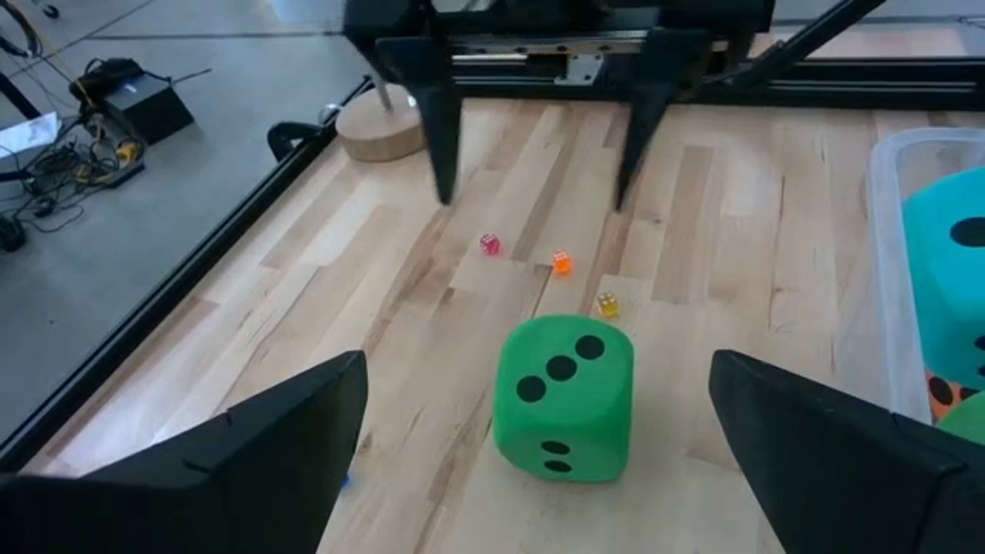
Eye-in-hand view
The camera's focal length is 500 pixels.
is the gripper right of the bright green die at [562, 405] no
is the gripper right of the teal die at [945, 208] no
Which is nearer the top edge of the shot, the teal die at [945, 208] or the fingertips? the teal die at [945, 208]
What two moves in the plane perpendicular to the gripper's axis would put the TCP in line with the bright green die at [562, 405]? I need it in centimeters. 2.5 cm right, then 10.1 cm down
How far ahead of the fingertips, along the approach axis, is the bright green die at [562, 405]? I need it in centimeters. 13.6 cm
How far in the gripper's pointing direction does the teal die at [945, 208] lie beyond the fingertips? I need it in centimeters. 12.5 cm
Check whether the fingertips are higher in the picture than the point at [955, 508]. yes
